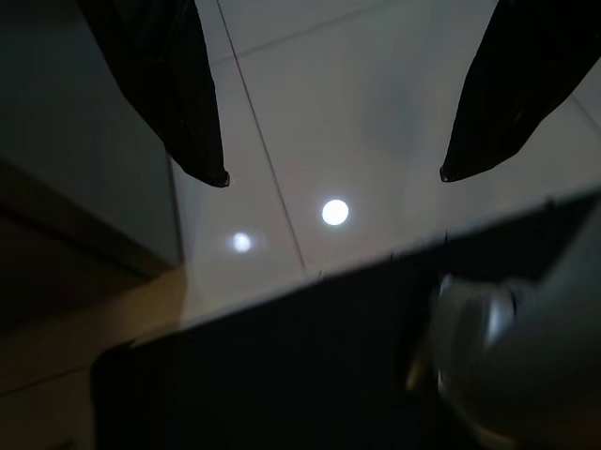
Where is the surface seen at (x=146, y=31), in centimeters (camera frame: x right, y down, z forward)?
(-2.7, -3.6, 6.5)

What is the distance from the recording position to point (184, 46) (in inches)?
2.85

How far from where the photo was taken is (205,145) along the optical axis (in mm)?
89

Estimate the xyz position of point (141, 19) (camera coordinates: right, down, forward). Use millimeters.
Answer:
(-28, -37, 64)

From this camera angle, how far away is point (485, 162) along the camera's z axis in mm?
97

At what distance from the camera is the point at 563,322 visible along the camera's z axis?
91 millimetres

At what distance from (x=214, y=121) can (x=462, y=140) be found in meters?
0.065

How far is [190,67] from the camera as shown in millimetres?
77

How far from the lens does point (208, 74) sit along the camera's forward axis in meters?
0.088

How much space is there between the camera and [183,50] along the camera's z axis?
7.3 cm

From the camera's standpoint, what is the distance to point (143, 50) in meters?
0.067

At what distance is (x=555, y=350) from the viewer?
0.312ft

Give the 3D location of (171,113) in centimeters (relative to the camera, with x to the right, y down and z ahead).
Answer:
(-2.7, -2.4, 7.7)
